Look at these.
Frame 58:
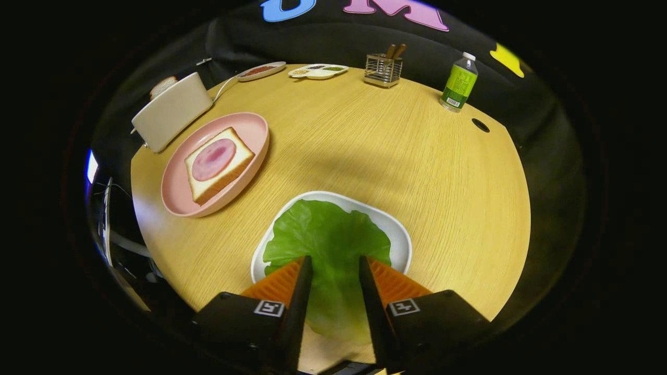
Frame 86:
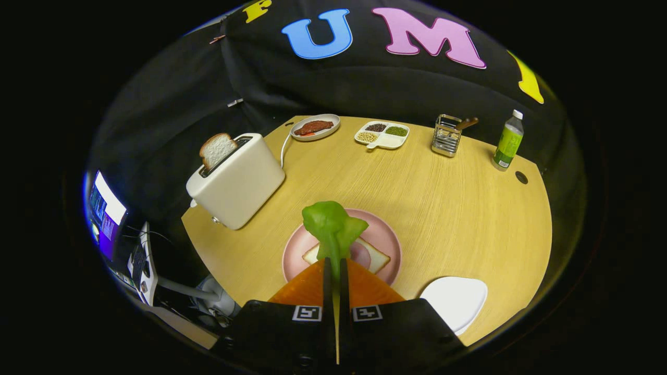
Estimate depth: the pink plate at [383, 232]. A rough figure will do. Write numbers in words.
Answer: Twenty-eight centimetres.
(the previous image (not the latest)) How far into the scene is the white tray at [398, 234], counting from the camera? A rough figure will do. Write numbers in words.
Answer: Sixteen centimetres.
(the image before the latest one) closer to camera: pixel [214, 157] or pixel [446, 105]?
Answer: Pixel [214, 157].
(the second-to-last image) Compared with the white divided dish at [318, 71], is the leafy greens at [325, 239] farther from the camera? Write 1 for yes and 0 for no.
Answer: 0
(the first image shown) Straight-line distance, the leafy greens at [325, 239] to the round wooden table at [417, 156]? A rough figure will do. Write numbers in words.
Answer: Eighteen centimetres.
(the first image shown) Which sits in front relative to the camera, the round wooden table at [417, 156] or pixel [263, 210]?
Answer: Pixel [263, 210].
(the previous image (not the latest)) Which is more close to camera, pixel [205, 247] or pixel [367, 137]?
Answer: Pixel [205, 247].
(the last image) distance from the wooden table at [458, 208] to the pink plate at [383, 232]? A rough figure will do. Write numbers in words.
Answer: Seventeen centimetres.
